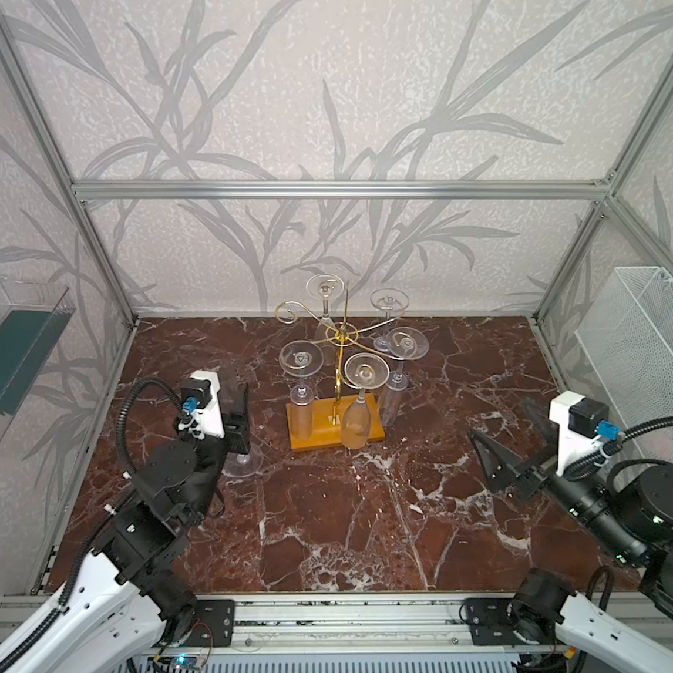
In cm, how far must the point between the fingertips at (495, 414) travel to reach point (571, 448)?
11.2
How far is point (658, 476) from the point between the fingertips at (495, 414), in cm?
19.2
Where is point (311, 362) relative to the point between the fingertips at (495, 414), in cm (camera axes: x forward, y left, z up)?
12.0, 24.8, 6.8
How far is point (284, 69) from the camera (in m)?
0.804
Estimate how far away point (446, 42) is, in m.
0.778
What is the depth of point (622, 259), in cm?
96.9
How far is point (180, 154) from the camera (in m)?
0.922
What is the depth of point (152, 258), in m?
1.127
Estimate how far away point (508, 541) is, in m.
0.847
